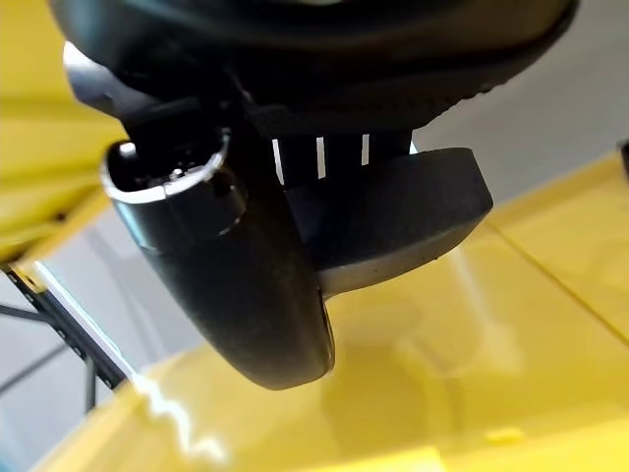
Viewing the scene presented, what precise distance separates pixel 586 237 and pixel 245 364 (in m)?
0.24

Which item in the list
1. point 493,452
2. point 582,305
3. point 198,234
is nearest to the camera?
point 198,234

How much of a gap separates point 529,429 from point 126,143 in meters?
0.17

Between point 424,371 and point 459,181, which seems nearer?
point 459,181

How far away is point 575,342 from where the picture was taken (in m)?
0.15

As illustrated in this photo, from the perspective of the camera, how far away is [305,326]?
0.07 meters

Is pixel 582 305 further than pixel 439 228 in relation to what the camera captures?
Yes

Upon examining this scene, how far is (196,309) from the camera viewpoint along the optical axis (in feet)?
0.22

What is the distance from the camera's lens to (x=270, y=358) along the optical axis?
0.08 metres

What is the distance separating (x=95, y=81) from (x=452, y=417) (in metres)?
0.19

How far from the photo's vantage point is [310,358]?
0.268ft

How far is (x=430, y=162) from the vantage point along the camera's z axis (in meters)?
0.09

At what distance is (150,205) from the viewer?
0.169 feet

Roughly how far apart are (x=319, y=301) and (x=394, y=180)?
0.04 m

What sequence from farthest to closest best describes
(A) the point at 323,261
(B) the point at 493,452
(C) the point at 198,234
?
(B) the point at 493,452, (A) the point at 323,261, (C) the point at 198,234

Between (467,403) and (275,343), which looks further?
(467,403)

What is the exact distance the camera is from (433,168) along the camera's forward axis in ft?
0.29

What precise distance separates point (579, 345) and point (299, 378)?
0.15 metres

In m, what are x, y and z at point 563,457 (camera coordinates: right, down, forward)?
(0.087, 0.074, 0.102)

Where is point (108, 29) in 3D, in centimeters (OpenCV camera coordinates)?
(-2.9, -3.1, 4.2)

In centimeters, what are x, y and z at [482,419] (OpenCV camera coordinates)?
(8.0, 8.3, 14.2)

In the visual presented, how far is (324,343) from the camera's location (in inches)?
3.31

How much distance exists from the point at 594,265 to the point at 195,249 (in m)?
0.23
